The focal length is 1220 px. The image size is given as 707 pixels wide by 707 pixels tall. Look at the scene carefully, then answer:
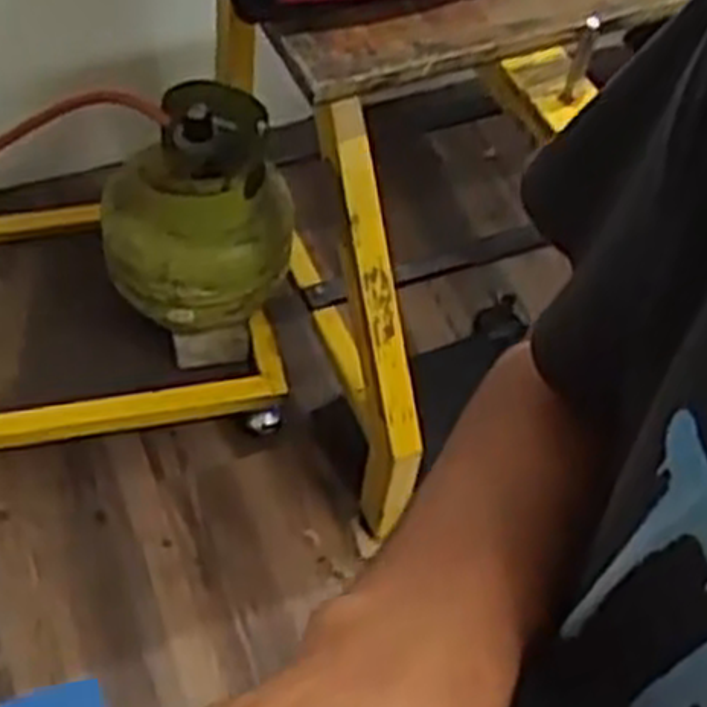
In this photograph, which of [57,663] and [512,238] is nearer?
[57,663]

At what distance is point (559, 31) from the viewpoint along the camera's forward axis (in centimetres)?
104.6

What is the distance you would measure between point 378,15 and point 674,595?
0.79 meters

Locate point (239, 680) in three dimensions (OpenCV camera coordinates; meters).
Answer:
(-0.144, 0.410, 1.545)

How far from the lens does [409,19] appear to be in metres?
1.02

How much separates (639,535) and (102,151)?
1.66 m

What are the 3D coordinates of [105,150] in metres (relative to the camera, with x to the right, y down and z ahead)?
(-0.388, -0.319, 1.870)

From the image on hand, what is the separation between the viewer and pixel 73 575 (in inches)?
62.74

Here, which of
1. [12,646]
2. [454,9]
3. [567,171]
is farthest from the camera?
[12,646]

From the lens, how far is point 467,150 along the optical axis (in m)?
2.03

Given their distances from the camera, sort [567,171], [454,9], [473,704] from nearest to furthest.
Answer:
[473,704] < [567,171] < [454,9]

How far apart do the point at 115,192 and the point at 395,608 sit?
1299 mm

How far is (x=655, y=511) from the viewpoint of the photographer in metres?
0.31

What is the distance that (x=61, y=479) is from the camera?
1.72 m

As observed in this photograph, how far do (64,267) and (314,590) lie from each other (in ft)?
2.06

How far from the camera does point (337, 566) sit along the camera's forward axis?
1.66m

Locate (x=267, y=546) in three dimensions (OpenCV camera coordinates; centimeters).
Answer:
(-11.9, 26.2, 167.0)

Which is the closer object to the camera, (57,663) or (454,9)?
(454,9)

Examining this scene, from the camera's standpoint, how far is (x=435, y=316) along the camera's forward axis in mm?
1921

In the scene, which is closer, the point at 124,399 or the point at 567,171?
the point at 567,171

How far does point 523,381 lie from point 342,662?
7.62 inches

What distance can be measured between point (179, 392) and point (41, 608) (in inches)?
13.25

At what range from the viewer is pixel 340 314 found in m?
1.69
